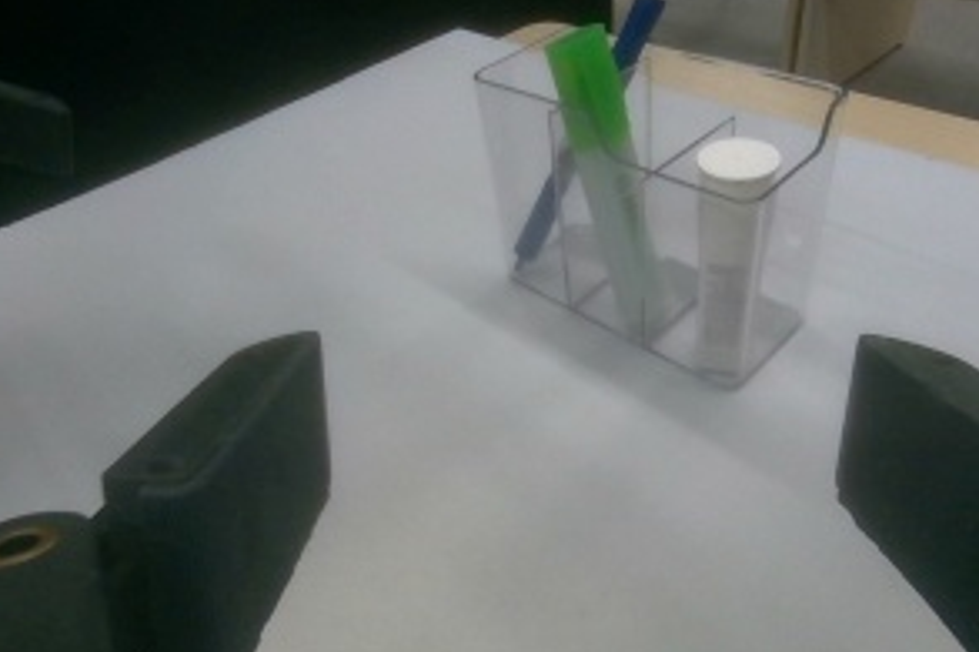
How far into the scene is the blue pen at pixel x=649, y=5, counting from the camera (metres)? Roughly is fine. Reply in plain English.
The blue pen at pixel x=649, y=5 sits 0.28 metres from the camera.

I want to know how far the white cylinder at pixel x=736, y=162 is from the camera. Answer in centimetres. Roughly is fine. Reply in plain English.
The camera is separated from the white cylinder at pixel x=736, y=162 by 23 centimetres.

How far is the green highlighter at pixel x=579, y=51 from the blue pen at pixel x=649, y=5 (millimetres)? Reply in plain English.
From the green highlighter at pixel x=579, y=51 to the blue pen at pixel x=649, y=5 it is 46 millimetres.

